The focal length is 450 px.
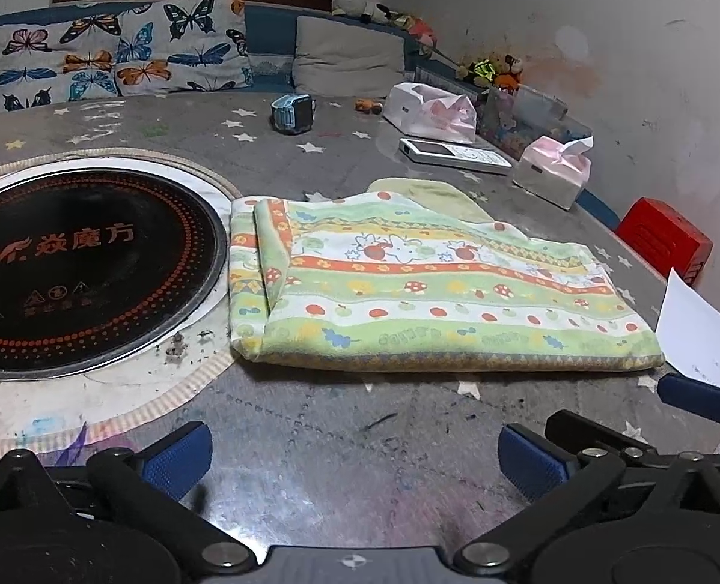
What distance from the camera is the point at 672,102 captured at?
4.444 feet

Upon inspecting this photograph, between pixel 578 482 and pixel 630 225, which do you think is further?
pixel 630 225

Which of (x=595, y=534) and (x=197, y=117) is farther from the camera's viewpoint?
(x=197, y=117)

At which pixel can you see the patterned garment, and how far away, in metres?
(432, 291), 0.268 metres

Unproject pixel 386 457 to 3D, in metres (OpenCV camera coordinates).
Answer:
(0.012, 0.076, 0.196)

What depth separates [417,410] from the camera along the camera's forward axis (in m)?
0.223

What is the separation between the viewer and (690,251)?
114.5 centimetres

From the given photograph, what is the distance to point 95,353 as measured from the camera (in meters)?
0.201

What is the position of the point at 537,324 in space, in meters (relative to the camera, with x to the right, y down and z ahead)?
(0.113, 0.020, 0.271)

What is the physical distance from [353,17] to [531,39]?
3.022ft

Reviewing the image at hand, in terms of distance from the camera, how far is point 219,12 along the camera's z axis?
157.9 cm

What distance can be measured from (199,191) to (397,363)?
0.232 m

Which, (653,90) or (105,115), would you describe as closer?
(105,115)

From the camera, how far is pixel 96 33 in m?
1.330

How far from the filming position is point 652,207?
124.0 centimetres

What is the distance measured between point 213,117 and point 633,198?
1732 mm

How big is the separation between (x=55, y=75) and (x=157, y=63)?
430mm

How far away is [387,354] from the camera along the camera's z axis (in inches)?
8.75
